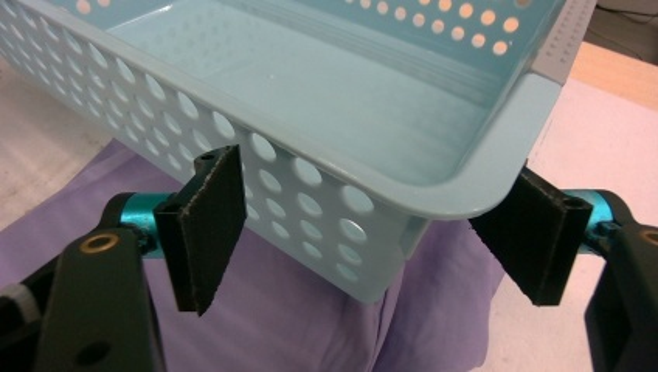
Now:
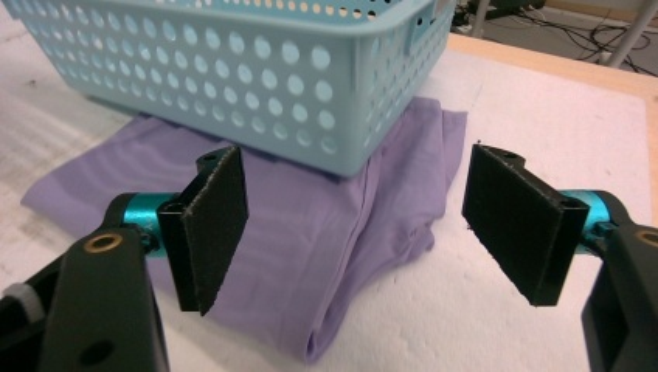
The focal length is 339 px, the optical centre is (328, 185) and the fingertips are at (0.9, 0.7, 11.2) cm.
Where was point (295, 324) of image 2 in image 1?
out of view
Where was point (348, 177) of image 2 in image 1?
[363, 305]
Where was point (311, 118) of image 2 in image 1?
[327, 241]
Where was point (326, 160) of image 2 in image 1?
[340, 280]
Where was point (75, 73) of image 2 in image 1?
[32, 70]
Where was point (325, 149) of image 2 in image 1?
[341, 272]
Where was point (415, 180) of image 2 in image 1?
[449, 302]
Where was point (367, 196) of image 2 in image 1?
[384, 319]
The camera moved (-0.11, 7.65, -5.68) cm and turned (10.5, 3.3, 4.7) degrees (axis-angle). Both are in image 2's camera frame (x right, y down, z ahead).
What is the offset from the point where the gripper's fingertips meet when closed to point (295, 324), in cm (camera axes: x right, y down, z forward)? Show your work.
In image 1: out of view, so can't triangulate
Estimated depth ≈ 15.3 cm
Right of the camera = (x - centre x) · depth / focal length = (295 - 328) · 15.3 / 339 = -1.5 cm
Down from the camera = (y - centre y) · depth / focal length = (324 - 185) · 15.3 / 339 = 6.3 cm
From the fingertips = (right, down, depth) - fingertips = (-1.5, 6.3, 15.3) - (0.9, 0.7, 11.2) = (-2.4, 5.6, 4.1) cm
Would the fingertips close on that exact spot? no
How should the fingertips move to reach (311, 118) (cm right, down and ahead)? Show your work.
In image 1: (327, 241)
Lens distortion: small
With the camera's turn undone = (327, 241) rotated by (-10.5, -3.3, -4.7) degrees = (314, 308)
Parallax in y = 308 - 118 = 190 px
Pixels from centre = 308 - 185 = 123 px
Depth = (focal length · move down - pixels from centre · move ahead) / parallax = (339 · 7.65 - 123 · (-5.68)) / 190 = (2593.35 - (-698.64)) / 190 = 3291.99 / 190 = 17.3 cm
Right of the camera = (x - centre x) · depth / focal length = (311 - 328) · 17.3 / 339 = -0.9 cm
Down from the camera = (y - centre y) · depth / focal length = (118 - 185) · 17.3 / 339 = -3.4 cm
From the fingertips = (right, down, depth) - fingertips = (-0.9, -3.4, 17.3) - (0.9, 0.7, 11.2) = (-1.8, -4.1, 6.1) cm
Would the fingertips close on that exact spot? no
